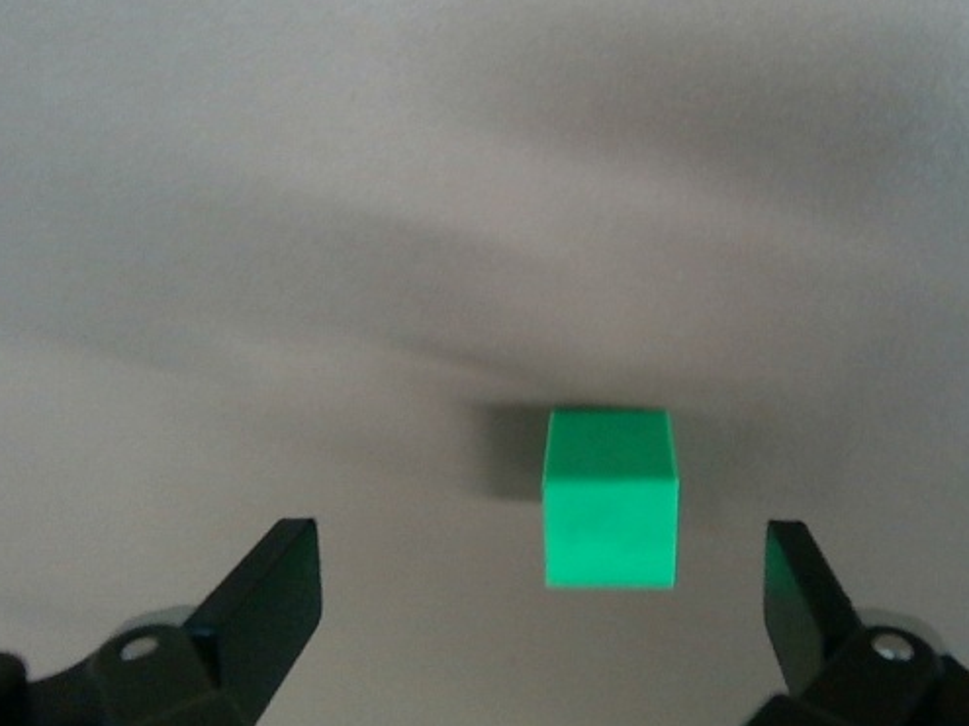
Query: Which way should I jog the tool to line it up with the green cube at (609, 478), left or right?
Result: Going by the photo, right.
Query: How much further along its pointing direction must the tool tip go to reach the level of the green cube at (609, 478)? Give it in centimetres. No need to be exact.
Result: Roughly 2 centimetres ahead of the tips.
